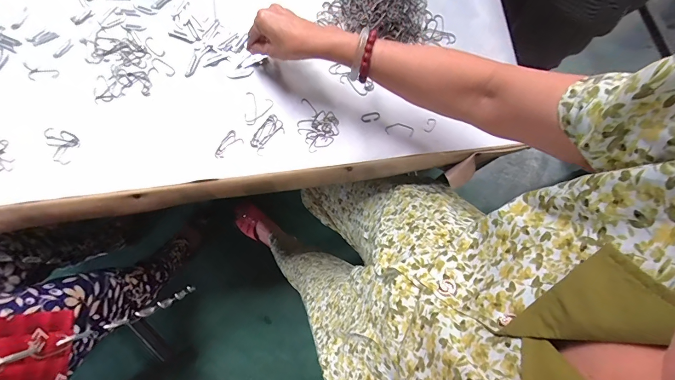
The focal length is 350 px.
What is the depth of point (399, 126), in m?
0.511
